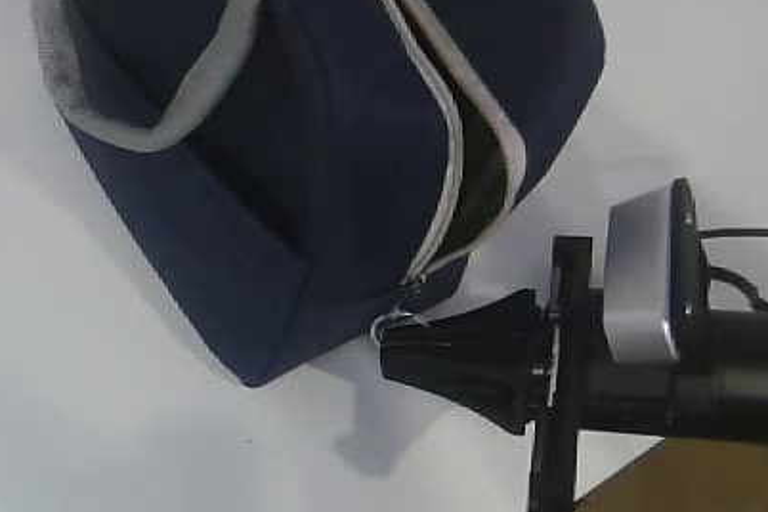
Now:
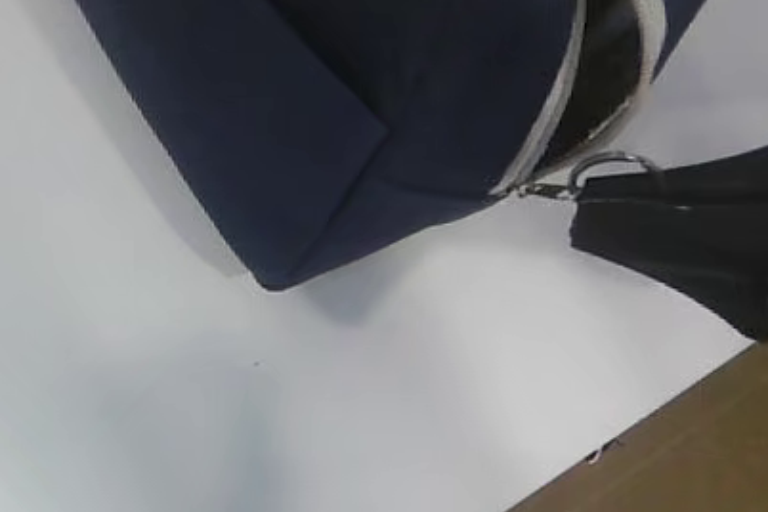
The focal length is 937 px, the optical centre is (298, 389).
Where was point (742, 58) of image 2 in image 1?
[659, 172]
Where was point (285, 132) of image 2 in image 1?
[245, 245]
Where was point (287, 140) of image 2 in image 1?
[248, 251]
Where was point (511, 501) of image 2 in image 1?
out of view
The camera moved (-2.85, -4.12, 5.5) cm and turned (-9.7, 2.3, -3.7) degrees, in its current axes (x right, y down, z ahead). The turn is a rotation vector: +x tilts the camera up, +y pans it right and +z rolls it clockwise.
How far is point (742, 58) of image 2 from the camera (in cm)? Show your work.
Match in image 1: (659, 172)
Lens distortion: small
Corrected for the turn = (659, 172) rotated by (9.7, -2.3, 3.7) degrees = (653, 25)
Disparity in x = 653 - 742 = -89 px
Pixels from centre = 653 - 298 = 355 px
Depth = (focal length × move right - pixels from centre × move ahead) / disparity = (937 × (-2.85) - 355 × 5.5) / (-89) = (-2670.45 - 1952.5) / (-89) = -4622.95 / (-89) = 51.9 cm
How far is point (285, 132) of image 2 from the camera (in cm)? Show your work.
Match in image 1: (245, 245)
Lens distortion: small
Corrected for the turn = (245, 245) rotated by (9.7, -2.3, 3.7) degrees = (219, 71)
Disparity in x = 219 - 285 = -66 px
Pixels from centre = 219 - 298 = -79 px
Depth = (focal length × move right - pixels from centre × move ahead) / disparity = (937 × (-2.85) - (-79) × 5.5) / (-66) = (-2670.45 - (-434.5)) / (-66) = -2235.95 / (-66) = 33.9 cm
